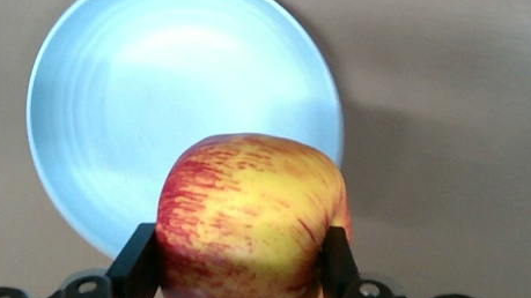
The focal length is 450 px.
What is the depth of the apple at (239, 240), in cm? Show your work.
True span ≈ 5.3 cm
Edge pixels: (157, 218), (317, 261)
Apparent span = √((317 - 157)² + (261 - 218)²) = 166 px
Depth = focal length × true span / apparent span = 450 × 5.3 / 166 = 14.4 cm
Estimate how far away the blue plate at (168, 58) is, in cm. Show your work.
True span ≈ 19.2 cm
Edge pixels: (31, 151), (308, 36)
Apparent span = √((308 - 31)² + (151 - 36)²) = 300 px
Depth = focal length × true span / apparent span = 450 × 19.2 / 300 = 28.8 cm
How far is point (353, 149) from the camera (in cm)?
29.5
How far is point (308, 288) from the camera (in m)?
0.139
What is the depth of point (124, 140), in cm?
30.0
